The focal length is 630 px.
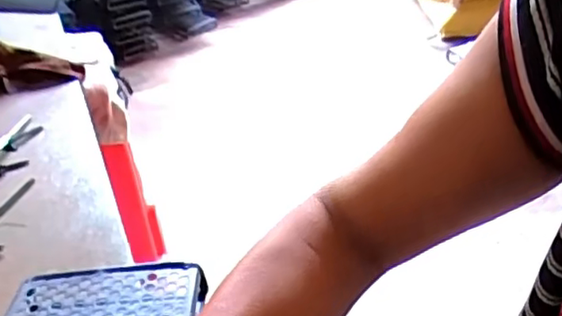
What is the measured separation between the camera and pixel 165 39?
201.0 centimetres

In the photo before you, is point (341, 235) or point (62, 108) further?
point (62, 108)

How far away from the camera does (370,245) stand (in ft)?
1.220

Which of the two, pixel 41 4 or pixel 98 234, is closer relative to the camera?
pixel 98 234

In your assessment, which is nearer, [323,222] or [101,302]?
[323,222]

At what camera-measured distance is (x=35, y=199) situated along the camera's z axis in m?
0.716

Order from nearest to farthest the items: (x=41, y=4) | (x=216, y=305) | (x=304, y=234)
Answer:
1. (x=216, y=305)
2. (x=304, y=234)
3. (x=41, y=4)

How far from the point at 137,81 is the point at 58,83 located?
42.72 inches

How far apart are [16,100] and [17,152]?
0.379 ft

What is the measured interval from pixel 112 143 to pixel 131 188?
0.437 feet

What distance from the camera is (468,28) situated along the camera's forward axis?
250.0 centimetres

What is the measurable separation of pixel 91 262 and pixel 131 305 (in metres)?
0.177

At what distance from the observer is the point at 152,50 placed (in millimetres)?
1999

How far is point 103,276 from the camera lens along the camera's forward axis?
51.0cm

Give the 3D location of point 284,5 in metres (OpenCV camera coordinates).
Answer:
(0.015, -0.625, 2.582)

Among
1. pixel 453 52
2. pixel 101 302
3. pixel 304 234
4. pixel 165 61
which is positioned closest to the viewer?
pixel 304 234

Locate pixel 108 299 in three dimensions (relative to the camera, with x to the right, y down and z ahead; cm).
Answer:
(-13.1, 10.9, 48.8)

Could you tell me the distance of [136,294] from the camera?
0.490 metres

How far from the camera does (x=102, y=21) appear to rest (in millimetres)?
1861

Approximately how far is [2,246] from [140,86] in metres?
1.346

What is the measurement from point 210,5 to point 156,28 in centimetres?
28.6

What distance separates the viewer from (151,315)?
18.61 inches

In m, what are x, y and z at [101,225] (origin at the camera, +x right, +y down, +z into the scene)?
(-0.188, 0.071, 0.675)
